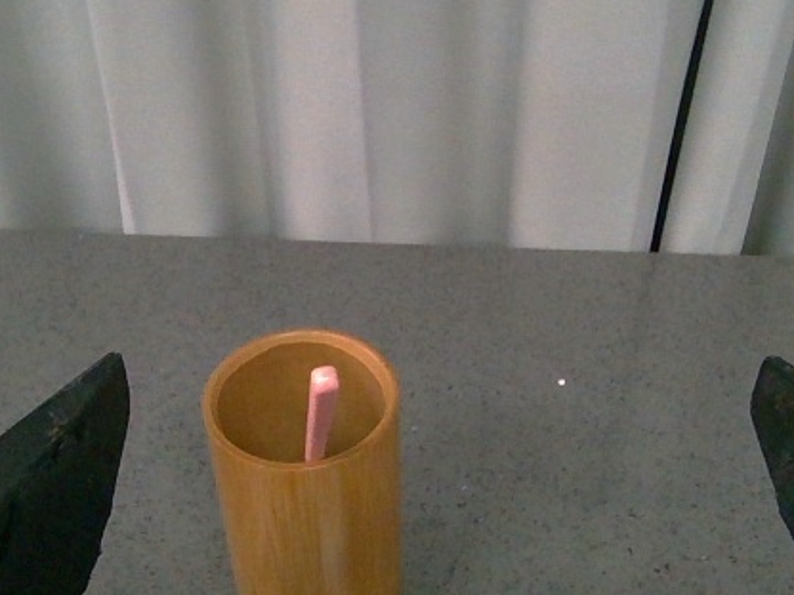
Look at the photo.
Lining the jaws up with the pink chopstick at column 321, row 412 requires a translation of 0.8 inches left and 4.0 inches down.
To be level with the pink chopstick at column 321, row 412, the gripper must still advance 3.7 inches.
